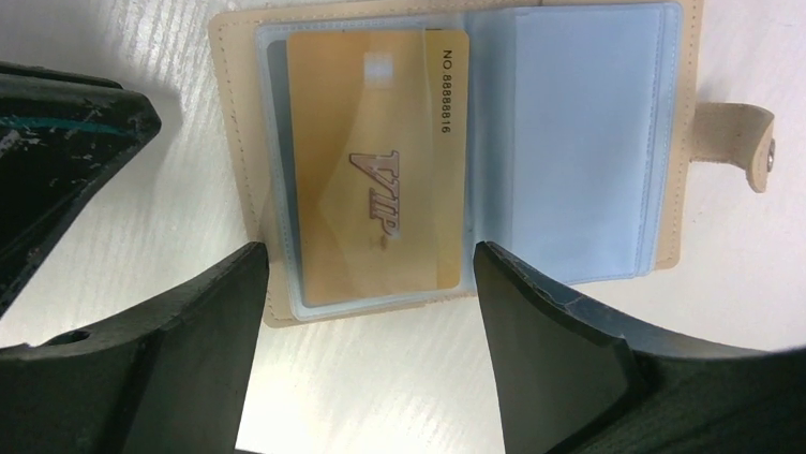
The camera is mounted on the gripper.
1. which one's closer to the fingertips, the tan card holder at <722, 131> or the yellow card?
The yellow card
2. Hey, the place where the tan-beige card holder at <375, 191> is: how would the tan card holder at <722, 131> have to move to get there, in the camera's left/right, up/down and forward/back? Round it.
Left 5 inches; down 1 inch; back 1 inch
